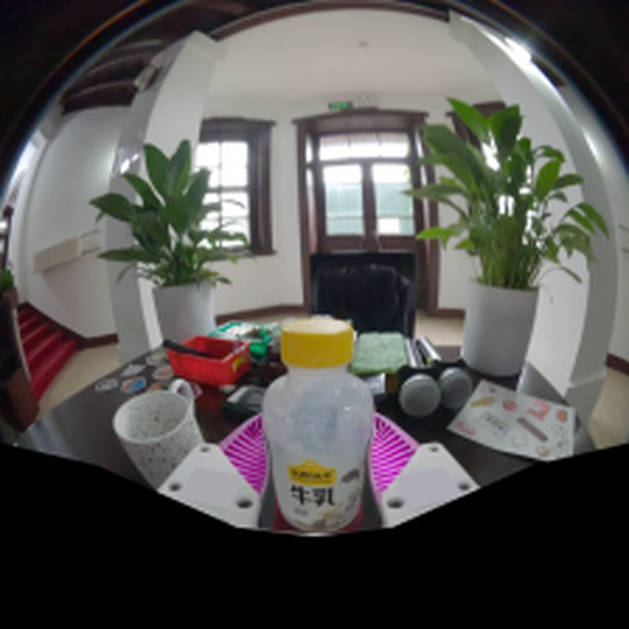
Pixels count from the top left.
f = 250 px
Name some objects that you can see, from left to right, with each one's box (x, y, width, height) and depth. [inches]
- potted green plant: [90, 140, 157, 200]; 19.0 in
- white speckled mug: [112, 379, 90, 110]; 8.5 in
- round sticker: [121, 376, 25, 17]; 14.5 in
- round sticker: [146, 351, 22, 14]; 19.1 in
- round sticker: [152, 365, 22, 14]; 16.5 in
- red plastic basket: [166, 337, 84, 51]; 14.4 in
- black leather chair: [312, 253, 104, 84]; 32.2 in
- green sponge: [348, 331, 59, 42]; 15.5 in

